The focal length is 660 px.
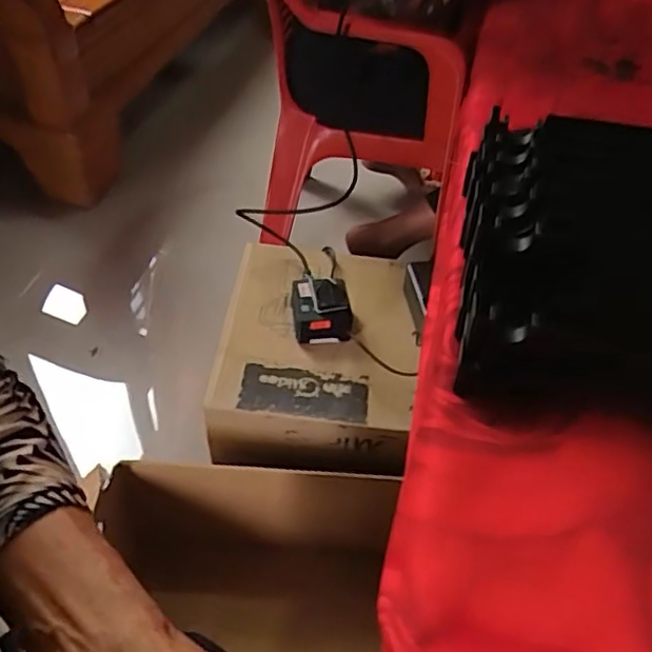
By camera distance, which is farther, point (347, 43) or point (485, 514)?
point (347, 43)

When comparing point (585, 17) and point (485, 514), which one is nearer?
point (485, 514)

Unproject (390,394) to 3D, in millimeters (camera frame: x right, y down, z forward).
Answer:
(80, 85, 818)

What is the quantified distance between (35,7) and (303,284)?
0.627 meters

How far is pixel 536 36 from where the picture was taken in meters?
0.975

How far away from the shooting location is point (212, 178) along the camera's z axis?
162.1 centimetres

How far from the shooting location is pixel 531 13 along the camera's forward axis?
0.956 meters

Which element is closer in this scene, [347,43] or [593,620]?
[593,620]

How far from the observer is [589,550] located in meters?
0.358

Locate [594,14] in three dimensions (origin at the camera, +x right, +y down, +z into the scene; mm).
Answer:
(420, -488, 1021)

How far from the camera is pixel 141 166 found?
5.906 feet

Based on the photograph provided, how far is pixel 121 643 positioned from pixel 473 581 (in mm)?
175

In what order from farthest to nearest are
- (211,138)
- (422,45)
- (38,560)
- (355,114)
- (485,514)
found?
1. (211,138)
2. (355,114)
3. (422,45)
4. (485,514)
5. (38,560)

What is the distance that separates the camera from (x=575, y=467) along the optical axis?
0.392 meters

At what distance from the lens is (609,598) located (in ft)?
1.116

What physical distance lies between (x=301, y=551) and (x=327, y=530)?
5.5 cm

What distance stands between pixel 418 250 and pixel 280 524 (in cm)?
57.5

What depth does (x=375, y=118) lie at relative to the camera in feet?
3.154

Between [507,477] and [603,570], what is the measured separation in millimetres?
68

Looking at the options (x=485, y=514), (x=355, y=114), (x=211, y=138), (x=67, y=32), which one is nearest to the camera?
(x=485, y=514)

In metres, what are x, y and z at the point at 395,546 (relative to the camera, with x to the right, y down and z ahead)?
(0.040, 0.127, 0.382)

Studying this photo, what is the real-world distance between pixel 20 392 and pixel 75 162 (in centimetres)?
96.7

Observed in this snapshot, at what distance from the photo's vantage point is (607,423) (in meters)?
0.411
